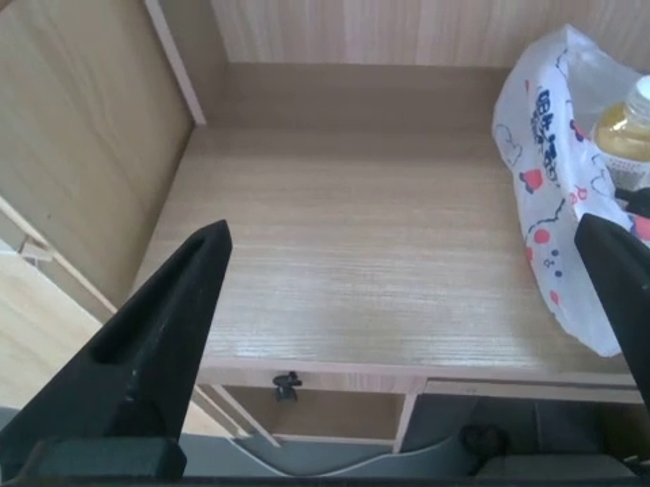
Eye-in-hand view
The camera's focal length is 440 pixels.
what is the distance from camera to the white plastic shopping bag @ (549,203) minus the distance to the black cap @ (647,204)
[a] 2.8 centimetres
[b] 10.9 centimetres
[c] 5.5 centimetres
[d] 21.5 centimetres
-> b
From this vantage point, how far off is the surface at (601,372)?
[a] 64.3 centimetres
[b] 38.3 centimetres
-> b
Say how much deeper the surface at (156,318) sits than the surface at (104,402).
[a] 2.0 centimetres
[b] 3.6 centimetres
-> a
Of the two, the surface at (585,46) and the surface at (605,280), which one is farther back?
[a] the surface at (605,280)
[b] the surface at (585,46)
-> b
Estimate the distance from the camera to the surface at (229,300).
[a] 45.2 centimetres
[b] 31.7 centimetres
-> a
